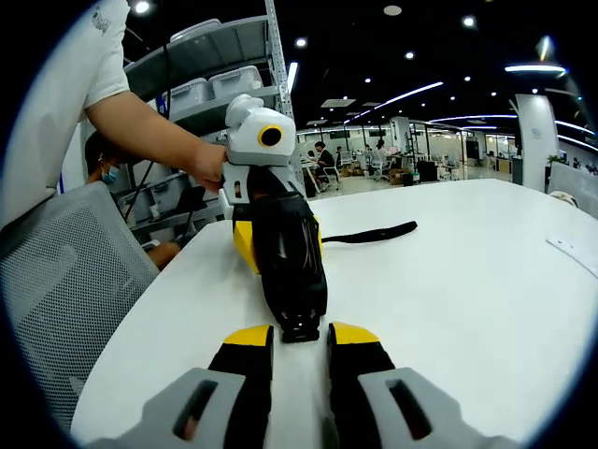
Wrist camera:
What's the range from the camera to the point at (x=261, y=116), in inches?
I'd estimate 7.0 inches.
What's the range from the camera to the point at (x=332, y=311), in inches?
I'd estimate 5.5 inches.
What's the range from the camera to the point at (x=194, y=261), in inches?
I'd estimate 10.5 inches.
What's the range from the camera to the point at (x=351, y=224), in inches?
I'd estimate 11.7 inches.
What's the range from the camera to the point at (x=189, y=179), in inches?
I'd estimate 43.1 inches.
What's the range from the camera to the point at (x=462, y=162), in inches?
I'd estimate 153.6 inches.
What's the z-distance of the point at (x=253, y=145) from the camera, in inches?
I'd estimate 7.6 inches.
